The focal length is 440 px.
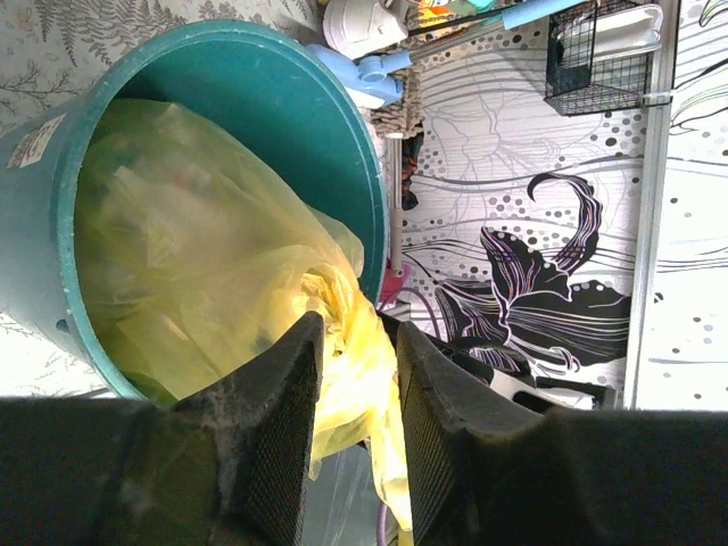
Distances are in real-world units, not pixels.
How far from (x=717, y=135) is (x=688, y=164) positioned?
5.0cm

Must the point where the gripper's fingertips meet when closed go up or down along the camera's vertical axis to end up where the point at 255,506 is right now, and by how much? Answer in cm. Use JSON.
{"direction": "down", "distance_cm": 2.0}

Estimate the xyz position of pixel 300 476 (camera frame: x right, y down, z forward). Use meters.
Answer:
(-0.015, 0.048, 0.108)

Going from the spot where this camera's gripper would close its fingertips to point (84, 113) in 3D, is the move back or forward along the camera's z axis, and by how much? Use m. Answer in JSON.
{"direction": "forward", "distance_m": 0.026}

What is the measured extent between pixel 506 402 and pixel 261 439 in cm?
4.6

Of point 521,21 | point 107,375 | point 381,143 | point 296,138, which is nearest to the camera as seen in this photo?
point 107,375

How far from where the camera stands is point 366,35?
600 millimetres

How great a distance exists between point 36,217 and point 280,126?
201mm

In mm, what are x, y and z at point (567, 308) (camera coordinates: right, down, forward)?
(368, 53, 796)

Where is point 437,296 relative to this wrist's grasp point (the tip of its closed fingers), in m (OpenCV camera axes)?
(0.158, 0.020, 0.795)

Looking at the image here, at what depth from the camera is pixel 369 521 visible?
90.2 cm

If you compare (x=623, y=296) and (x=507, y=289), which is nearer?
(x=623, y=296)

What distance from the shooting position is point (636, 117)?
2.336ft

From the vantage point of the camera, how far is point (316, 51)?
0.578 metres

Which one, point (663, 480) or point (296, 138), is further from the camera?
point (296, 138)

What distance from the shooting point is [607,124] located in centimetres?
73.7

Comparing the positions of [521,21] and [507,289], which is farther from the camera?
[507,289]

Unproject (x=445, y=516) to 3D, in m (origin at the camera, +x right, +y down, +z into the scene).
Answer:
(0.013, 0.039, 0.072)

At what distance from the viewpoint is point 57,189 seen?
17.1cm

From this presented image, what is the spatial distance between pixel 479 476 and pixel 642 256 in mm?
794

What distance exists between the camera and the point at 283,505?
8.6cm

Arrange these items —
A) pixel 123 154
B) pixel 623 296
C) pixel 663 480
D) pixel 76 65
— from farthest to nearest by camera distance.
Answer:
pixel 623 296
pixel 76 65
pixel 123 154
pixel 663 480

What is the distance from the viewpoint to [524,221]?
0.830m

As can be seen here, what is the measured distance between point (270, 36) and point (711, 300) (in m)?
0.741

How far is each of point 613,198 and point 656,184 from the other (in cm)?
6.6

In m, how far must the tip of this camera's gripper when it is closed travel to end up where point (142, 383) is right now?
0.120

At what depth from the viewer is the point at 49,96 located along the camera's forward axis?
39.2 centimetres
